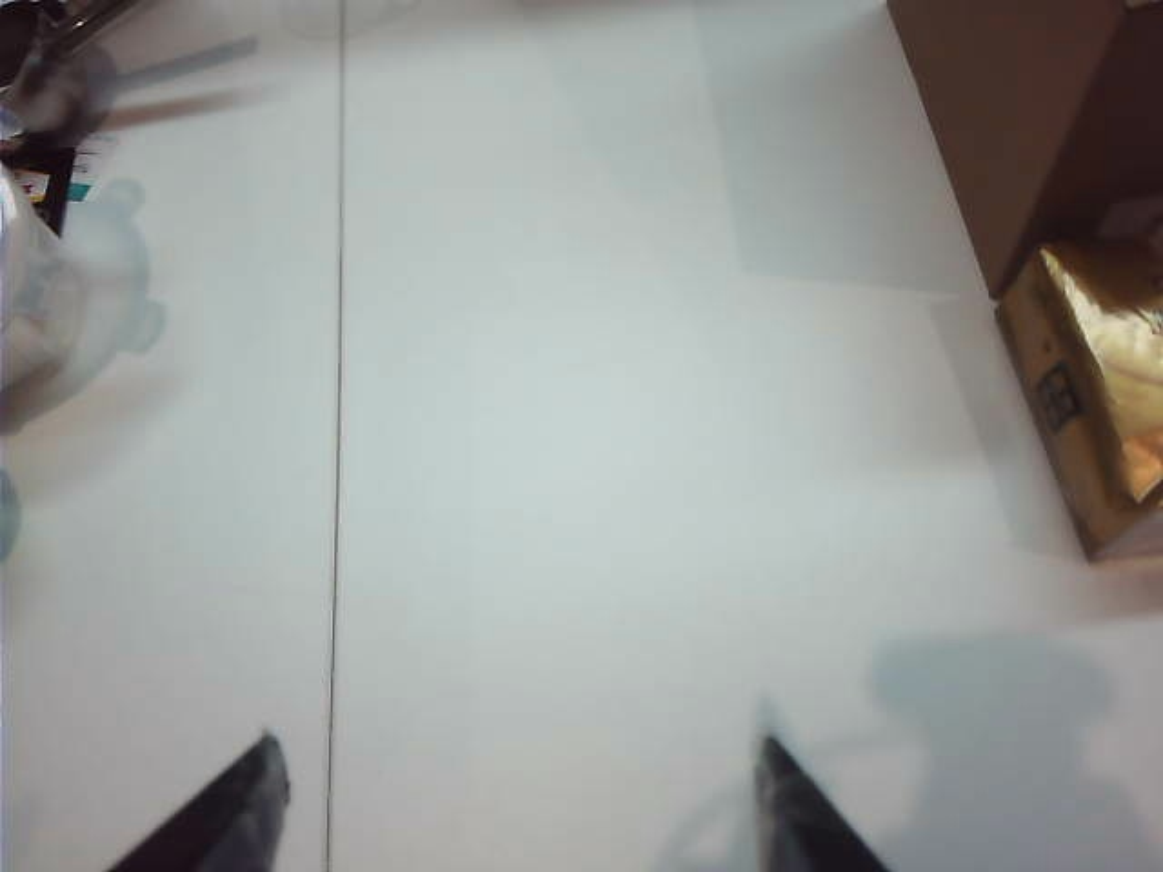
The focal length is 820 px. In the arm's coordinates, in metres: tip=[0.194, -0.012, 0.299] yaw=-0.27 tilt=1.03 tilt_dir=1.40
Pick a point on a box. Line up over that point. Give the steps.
Box: pixel (1040, 89)
Spot straight below the gripper: below the picture
Offset right in the picture: about 0.170 m
Offset up in the picture: about 0.291 m
Picture right, in the arm's axes = (cos(yaw), sin(yaw)) = (cos(-0.27), sin(-0.27)) = (0.964, -0.267)
Picture up, in the arm's axes = (-sin(yaw), cos(yaw)) = (0.267, 0.964)
Move = offset right * picture right + offset up * picture up = 0.170 * (0.964, -0.267) + 0.291 * (0.267, 0.964) = (0.242, 0.235) m
New position = tip + move = (0.194, -0.012) + (0.242, 0.235) = (0.436, 0.223) m
Length of the move = sqrt(0.242^2 + 0.235^2) = 0.337 m
Lined up before moving (within 0.02 m)? 0.337 >= 0.02, so no
